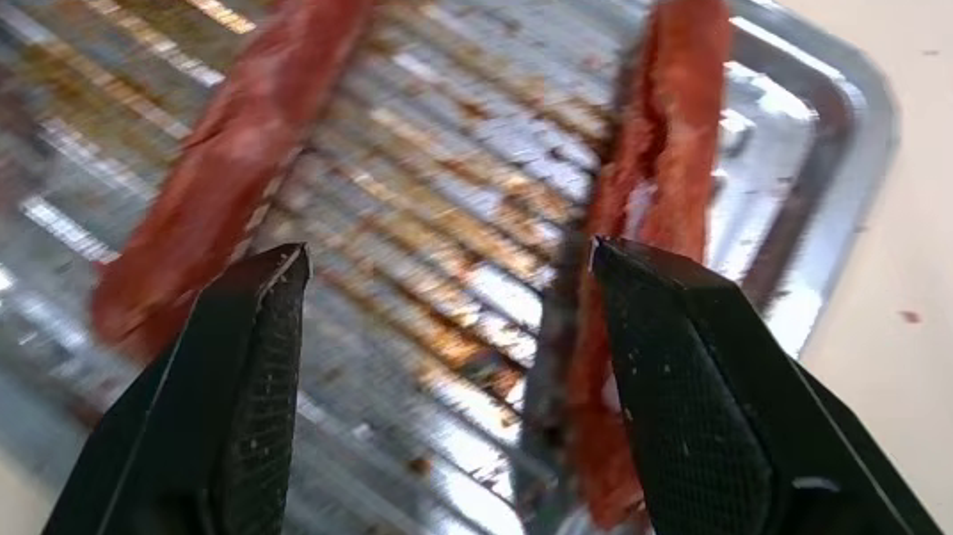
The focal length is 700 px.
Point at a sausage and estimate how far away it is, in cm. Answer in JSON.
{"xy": [278, 87], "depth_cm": 13.6}
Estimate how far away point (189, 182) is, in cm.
12.8
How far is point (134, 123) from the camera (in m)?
0.15
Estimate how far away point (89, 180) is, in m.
0.14
